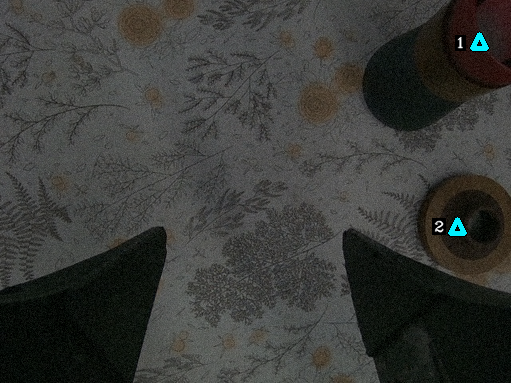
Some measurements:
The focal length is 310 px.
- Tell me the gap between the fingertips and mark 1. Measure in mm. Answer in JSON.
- {"result_mm": 175}
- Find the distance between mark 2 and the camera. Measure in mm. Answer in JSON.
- {"result_mm": 298}
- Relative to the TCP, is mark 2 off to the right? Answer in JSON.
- {"result": true}
